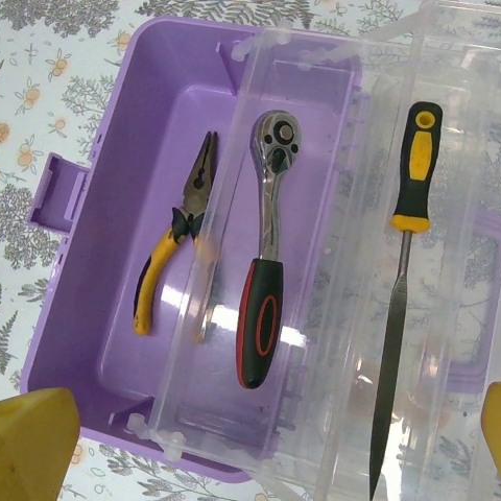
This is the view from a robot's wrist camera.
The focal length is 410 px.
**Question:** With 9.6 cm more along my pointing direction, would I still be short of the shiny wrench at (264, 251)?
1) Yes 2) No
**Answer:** 1

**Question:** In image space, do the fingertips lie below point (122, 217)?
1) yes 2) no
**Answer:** 1

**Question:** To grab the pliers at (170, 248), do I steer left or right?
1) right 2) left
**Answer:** 2

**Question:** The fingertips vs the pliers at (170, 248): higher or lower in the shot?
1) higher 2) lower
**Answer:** 2

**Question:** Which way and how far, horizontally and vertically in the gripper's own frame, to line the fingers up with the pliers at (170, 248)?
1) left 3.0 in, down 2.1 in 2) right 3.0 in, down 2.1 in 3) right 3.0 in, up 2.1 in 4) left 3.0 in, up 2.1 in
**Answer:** 1

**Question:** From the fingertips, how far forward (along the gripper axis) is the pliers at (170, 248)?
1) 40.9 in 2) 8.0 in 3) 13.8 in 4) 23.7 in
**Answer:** 2

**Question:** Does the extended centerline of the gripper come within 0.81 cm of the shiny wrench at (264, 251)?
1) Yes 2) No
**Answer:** 2

